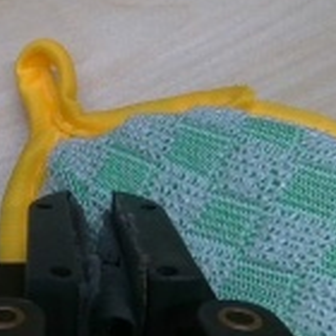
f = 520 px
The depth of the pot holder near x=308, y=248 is 103 mm.
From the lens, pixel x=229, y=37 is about 162 mm away.
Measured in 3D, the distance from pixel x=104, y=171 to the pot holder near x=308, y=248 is 42 mm.
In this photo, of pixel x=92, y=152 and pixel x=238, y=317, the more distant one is pixel x=92, y=152.
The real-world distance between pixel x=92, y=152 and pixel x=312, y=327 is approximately 55 mm.
